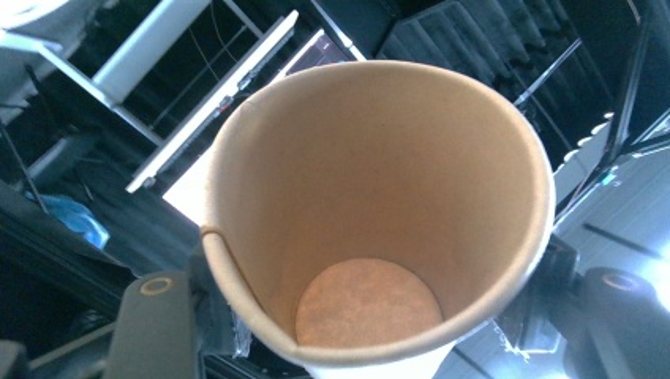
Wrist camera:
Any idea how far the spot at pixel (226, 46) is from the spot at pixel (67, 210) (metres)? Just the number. 1.131
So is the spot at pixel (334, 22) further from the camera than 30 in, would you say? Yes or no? Yes.
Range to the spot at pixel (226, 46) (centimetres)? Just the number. 185.5
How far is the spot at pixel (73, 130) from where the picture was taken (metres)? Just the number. 1.563
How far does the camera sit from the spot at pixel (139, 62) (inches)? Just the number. 66.8
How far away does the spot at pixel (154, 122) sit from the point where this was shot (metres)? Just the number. 1.926
